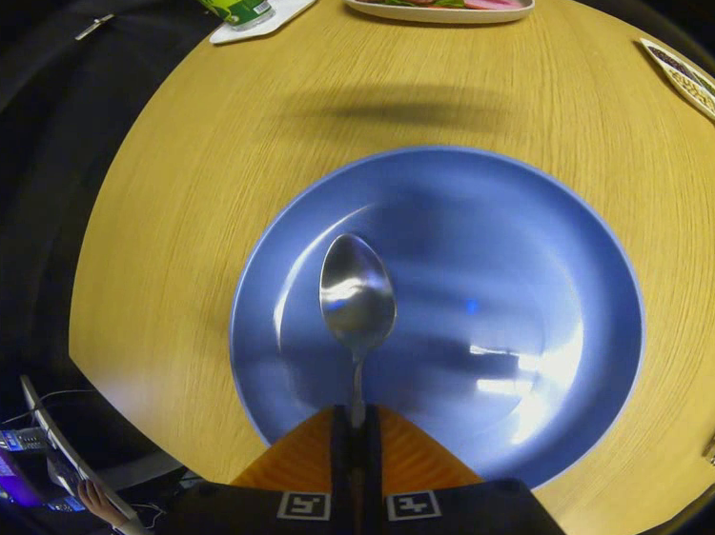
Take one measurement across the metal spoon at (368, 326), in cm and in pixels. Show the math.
Actual size ~ 3.1 cm
Edge pixels: (334, 335), (393, 320)
Apparent size = sqrt((393 - 334)**2 + (335 - 320)**2) = 61 px
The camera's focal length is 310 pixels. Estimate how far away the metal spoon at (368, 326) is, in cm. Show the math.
Distance from the camera = focal length * actual size / apparent size = 310 * 3.1 / 61 = 15.8 cm
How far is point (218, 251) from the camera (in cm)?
20.2
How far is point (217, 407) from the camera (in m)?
0.196
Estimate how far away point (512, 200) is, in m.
0.140
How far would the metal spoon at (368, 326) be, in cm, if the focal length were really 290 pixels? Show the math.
Distance from the camera = focal length * actual size / apparent size = 290 * 3.1 / 61 = 14.7 cm
